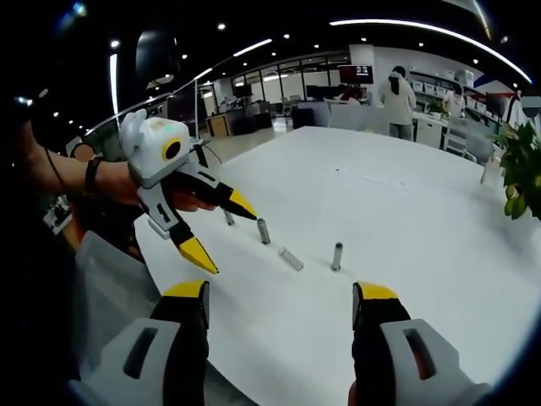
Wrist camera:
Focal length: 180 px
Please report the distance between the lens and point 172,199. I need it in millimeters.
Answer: 216 mm
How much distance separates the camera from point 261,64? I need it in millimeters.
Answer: 4636 mm
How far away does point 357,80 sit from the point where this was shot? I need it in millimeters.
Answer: 2389 mm
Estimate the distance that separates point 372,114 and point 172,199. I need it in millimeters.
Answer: 1374 mm
